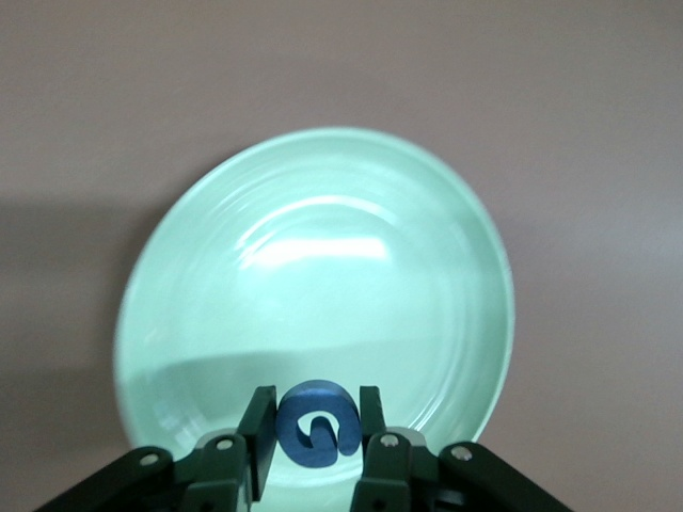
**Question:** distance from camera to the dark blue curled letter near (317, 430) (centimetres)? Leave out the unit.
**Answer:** 13.9

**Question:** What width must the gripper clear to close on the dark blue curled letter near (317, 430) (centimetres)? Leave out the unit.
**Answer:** 2.8

